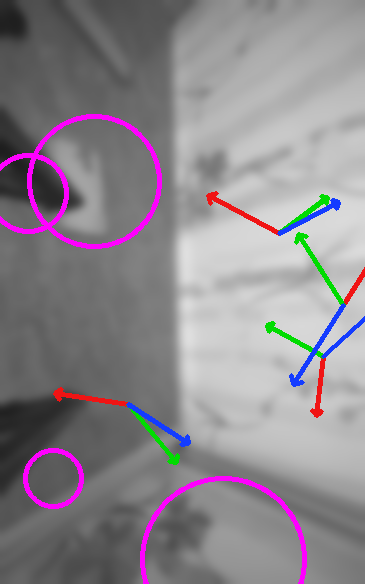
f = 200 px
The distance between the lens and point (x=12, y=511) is 24 centimetres.
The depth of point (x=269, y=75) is 46 centimetres.
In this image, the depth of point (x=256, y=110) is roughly 47 centimetres.
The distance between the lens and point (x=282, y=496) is 36 centimetres.
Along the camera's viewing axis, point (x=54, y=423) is 7 centimetres out.
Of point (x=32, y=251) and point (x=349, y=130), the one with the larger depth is point (x=349, y=130).
